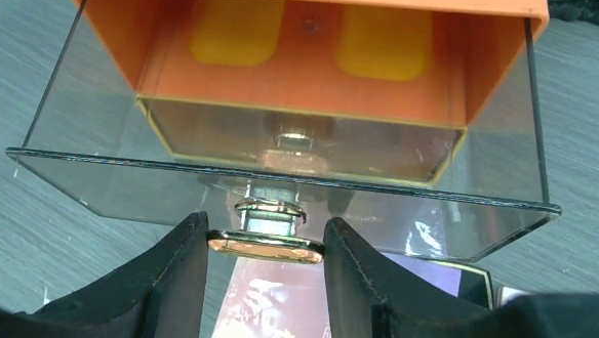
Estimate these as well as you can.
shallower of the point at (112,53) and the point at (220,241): The point at (220,241)
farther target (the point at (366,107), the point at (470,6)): The point at (366,107)
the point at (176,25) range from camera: 23cm
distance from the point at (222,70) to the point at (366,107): 7cm
